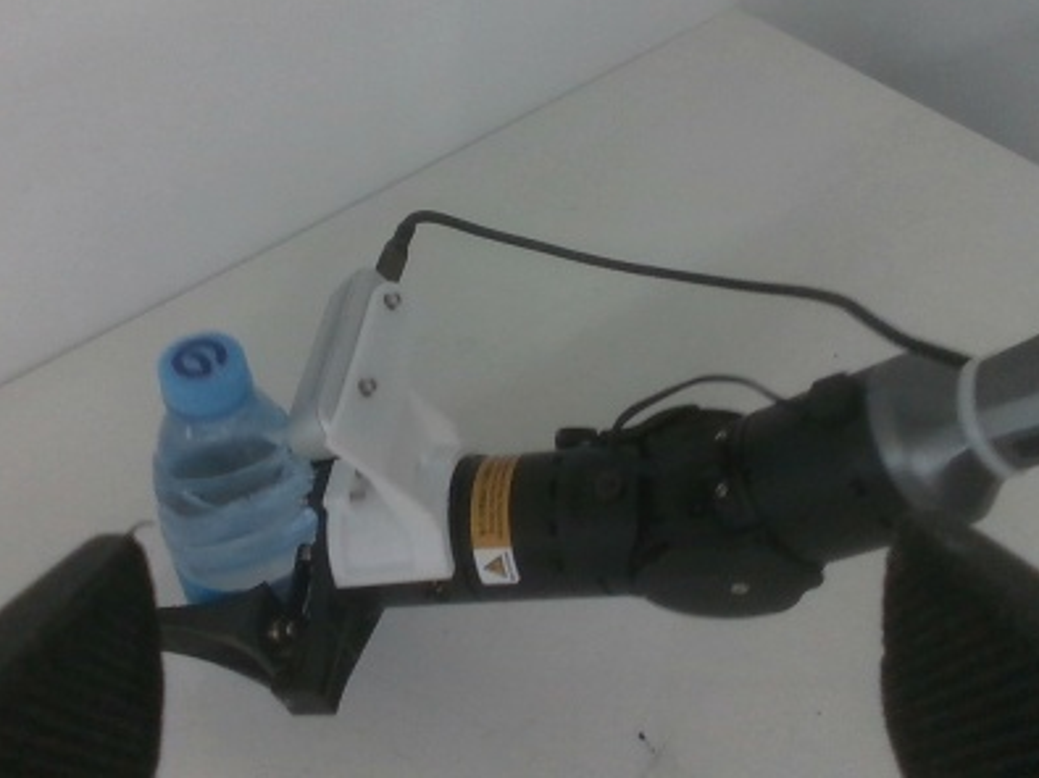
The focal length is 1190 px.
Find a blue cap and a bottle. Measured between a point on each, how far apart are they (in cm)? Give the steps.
Blue cap: at (203, 361), depth: about 43.5 cm
Bottle: at (232, 479), depth: about 44.8 cm
Difference in the image plane: about 4.6 cm
Depth difference = 44.8 - 43.5 = 1.3 cm
Distance = sqrt(difference in the image plane^2 + depth difference^2) = sqrt(4.6^2 + 1.3^2) = 4.8 cm
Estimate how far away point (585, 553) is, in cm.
41.1
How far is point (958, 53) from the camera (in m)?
0.969
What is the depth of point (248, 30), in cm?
63.6
